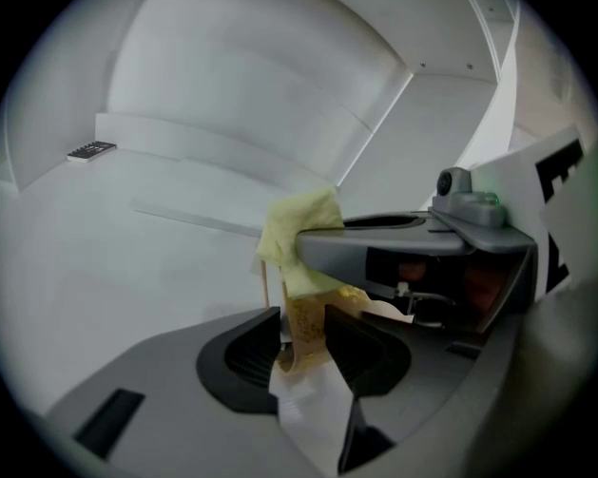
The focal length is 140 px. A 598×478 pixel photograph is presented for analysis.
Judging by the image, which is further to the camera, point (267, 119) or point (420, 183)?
point (267, 119)

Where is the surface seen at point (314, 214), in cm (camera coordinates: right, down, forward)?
(1.1, -1.8, 10.2)

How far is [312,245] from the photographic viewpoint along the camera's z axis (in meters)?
0.092

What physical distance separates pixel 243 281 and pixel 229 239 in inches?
2.36

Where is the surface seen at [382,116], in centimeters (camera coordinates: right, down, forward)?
(23.7, -34.8, 29.5)

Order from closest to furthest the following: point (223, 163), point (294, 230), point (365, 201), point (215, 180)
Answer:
1. point (294, 230)
2. point (215, 180)
3. point (223, 163)
4. point (365, 201)

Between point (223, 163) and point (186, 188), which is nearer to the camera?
point (186, 188)

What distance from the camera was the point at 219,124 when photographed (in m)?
0.240

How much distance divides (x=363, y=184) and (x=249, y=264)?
33.3cm

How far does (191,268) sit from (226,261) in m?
0.038

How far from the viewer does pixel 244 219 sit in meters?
0.204

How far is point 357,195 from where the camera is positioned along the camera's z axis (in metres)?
0.350

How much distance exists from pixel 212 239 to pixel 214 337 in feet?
0.447

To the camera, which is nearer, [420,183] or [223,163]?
[420,183]

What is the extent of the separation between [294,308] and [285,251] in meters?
0.046

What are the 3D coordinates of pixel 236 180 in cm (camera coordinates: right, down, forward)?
(-13.3, -12.5, 27.6)

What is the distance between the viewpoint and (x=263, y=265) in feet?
0.571

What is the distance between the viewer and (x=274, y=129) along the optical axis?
28.3 centimetres

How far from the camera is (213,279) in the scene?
13.0cm

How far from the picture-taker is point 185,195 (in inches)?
7.04

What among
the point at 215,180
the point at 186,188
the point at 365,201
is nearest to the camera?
the point at 186,188

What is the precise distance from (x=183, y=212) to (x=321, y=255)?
18.7cm

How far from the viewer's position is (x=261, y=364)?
6.7cm
